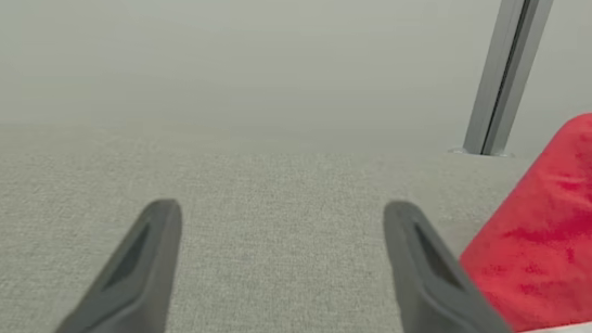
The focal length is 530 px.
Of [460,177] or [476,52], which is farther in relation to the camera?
[476,52]

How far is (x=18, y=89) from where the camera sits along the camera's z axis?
797 millimetres

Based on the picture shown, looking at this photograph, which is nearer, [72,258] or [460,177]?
[72,258]

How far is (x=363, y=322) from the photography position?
0.268 meters

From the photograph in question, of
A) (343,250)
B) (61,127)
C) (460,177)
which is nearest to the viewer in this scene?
(343,250)

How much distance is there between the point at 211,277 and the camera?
29.2cm

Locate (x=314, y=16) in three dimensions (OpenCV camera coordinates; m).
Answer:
(0.025, -0.203, 0.723)

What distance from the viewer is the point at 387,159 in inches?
17.79

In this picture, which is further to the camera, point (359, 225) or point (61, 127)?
point (61, 127)

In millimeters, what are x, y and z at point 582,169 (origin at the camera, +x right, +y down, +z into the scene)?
(150, 2, 276)

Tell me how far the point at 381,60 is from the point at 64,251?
1.786 ft

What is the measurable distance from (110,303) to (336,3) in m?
0.683

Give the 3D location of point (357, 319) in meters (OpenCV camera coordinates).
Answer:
(0.031, 0.078, 0.269)

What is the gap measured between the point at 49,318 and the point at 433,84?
2.034ft

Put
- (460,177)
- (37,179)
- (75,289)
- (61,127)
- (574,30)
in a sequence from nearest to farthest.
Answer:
(75,289) → (37,179) → (460,177) → (61,127) → (574,30)

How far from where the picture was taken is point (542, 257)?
26.5 centimetres

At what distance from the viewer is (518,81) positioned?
0.759 meters

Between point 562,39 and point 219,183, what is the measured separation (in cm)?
56.8

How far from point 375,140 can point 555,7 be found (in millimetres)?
299

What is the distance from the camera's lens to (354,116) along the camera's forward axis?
0.786 metres

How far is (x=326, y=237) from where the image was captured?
13.14 inches

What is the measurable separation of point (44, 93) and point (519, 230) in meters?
0.734

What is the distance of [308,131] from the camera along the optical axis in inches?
31.32
